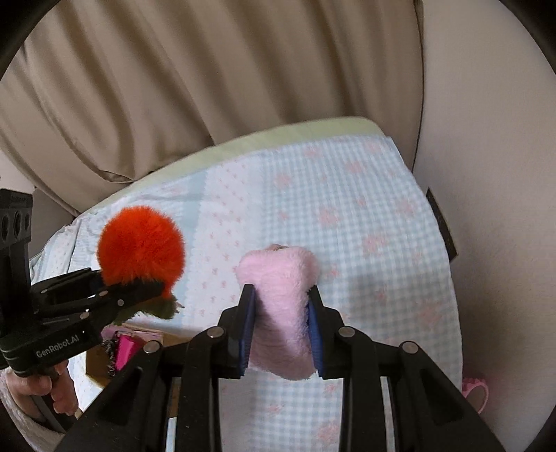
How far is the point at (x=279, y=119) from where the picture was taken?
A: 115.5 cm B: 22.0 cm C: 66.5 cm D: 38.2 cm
C
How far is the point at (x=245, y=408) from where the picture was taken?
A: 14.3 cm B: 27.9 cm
B
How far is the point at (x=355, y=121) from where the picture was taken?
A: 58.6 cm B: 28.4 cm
A
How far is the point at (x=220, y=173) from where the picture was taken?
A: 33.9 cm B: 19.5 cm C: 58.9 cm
C
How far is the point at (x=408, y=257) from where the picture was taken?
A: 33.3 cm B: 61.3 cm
A
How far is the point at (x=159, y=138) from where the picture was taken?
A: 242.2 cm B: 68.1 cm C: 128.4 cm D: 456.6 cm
B
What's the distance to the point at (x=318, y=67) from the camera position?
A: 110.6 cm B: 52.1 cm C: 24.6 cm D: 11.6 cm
B
